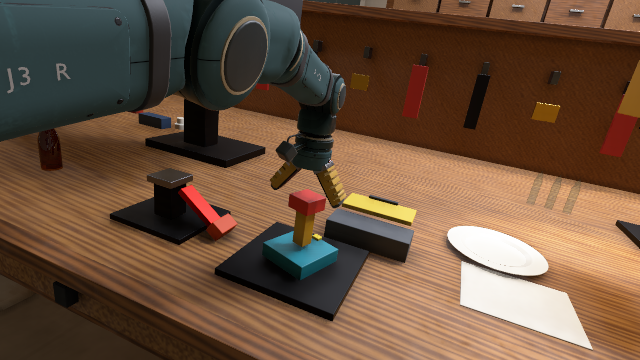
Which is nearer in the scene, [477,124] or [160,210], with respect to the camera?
[160,210]

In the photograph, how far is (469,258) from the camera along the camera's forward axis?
2.798 ft

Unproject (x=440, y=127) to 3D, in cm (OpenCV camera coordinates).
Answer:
(67.6, -29.4, 196.1)

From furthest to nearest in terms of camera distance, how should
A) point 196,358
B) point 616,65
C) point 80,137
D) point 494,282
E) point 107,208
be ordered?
1. point 616,65
2. point 80,137
3. point 107,208
4. point 494,282
5. point 196,358

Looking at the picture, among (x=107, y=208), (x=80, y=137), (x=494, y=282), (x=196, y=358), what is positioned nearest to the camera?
(x=196, y=358)

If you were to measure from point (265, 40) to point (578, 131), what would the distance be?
195.8 cm

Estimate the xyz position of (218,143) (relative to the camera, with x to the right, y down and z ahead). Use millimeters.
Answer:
(-407, -146, 1403)

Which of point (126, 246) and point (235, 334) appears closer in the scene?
point (235, 334)

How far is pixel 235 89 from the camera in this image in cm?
27.6

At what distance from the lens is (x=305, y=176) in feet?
4.137

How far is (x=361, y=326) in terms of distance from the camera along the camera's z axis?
22.87 inches

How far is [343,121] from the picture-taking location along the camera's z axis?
7.099 ft

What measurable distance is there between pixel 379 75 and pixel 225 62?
188.1 centimetres

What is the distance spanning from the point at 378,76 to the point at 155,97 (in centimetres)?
192.2

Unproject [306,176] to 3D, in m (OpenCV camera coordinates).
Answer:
(-0.049, -0.013, 1.262)

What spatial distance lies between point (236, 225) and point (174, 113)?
55.72 inches

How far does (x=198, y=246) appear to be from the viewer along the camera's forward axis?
738 millimetres

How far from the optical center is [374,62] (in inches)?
78.89

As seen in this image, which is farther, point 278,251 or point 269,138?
point 269,138

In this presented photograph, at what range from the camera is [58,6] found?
158mm

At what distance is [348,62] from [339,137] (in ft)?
1.515

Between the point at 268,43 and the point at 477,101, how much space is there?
170.7 cm

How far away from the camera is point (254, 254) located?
71.4 centimetres
